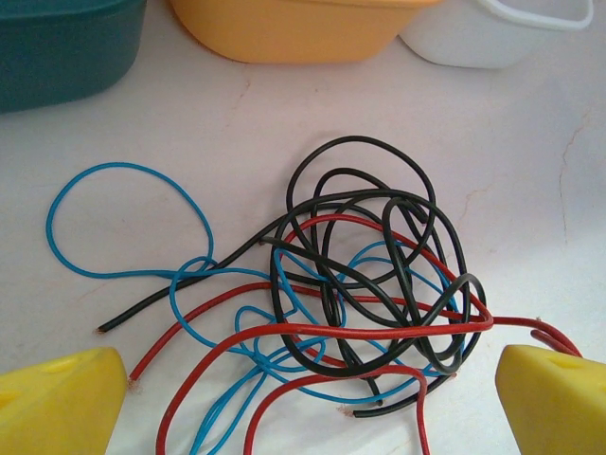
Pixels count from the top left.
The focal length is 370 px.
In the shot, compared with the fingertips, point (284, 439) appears lower.
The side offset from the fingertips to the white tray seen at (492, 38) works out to 13cm right.
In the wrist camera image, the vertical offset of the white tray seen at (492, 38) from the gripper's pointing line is 8cm up.
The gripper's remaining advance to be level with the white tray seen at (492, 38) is 22cm.
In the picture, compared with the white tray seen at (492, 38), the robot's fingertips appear lower.
